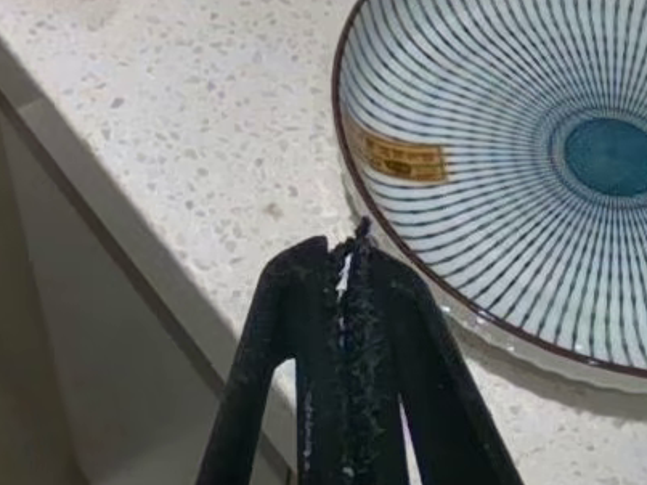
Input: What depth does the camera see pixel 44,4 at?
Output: It's 36.6 cm away.
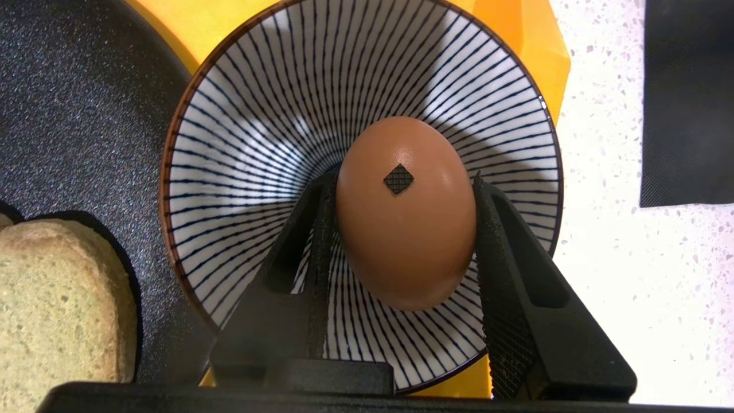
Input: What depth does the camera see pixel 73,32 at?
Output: It's 10.6 cm away.
